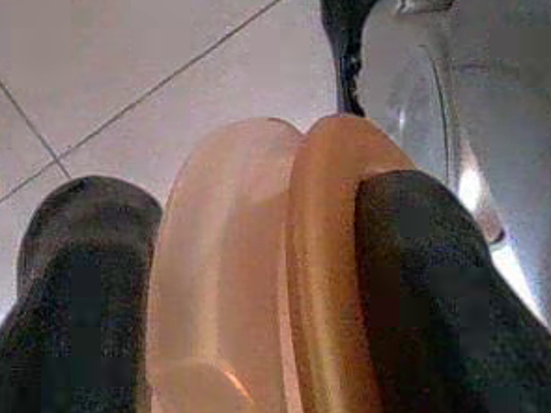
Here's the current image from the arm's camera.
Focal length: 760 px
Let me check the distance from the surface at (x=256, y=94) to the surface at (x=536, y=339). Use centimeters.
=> 52.9cm
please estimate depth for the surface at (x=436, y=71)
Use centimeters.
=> 25.3cm
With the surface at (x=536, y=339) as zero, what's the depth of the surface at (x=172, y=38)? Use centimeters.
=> 50.8cm
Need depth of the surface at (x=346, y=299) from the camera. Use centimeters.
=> 7.7cm
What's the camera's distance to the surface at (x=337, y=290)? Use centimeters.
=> 7.7cm
